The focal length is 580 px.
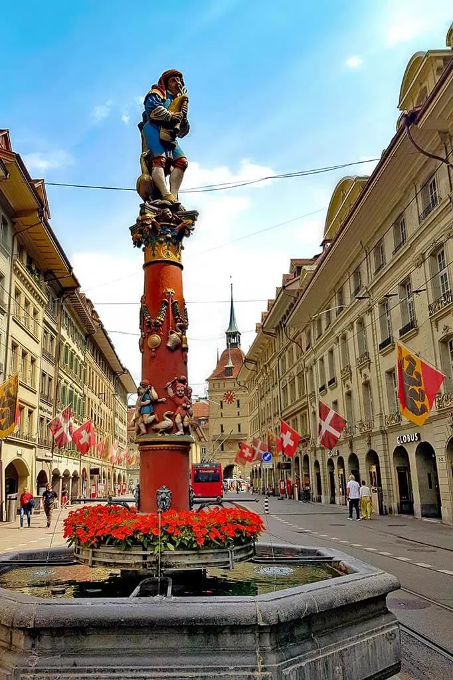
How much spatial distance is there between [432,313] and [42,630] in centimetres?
2097

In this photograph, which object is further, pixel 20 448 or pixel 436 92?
pixel 20 448

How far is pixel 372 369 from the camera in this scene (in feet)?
99.1

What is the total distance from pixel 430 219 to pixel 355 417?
13.9 m

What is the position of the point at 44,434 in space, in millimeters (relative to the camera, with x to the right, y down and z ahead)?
(-12249, 6360, 39250)

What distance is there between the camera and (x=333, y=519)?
1043 inches

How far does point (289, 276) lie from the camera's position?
5403 cm

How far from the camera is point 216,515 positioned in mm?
6805

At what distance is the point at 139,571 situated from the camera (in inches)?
281

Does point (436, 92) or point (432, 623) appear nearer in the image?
point (432, 623)

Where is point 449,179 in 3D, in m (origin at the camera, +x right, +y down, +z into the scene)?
(8.23, -5.94, 21.50)

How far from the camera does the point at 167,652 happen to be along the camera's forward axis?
14.1 ft

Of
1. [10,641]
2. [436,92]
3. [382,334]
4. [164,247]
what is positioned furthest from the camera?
[382,334]

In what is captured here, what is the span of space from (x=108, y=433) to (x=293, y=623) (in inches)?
2811

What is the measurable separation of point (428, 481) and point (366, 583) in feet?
69.3

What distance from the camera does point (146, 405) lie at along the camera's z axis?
28.0 feet

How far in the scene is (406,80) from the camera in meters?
27.8

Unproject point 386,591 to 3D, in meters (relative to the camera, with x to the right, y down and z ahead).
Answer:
(1.48, 2.32, 5.39)

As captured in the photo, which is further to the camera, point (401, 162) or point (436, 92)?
point (401, 162)

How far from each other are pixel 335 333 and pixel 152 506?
30748 mm

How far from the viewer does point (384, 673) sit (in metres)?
5.15

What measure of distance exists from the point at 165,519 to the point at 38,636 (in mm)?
2334

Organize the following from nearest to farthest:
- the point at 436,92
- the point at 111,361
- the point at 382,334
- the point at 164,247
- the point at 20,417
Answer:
1. the point at 164,247
2. the point at 436,92
3. the point at 382,334
4. the point at 20,417
5. the point at 111,361
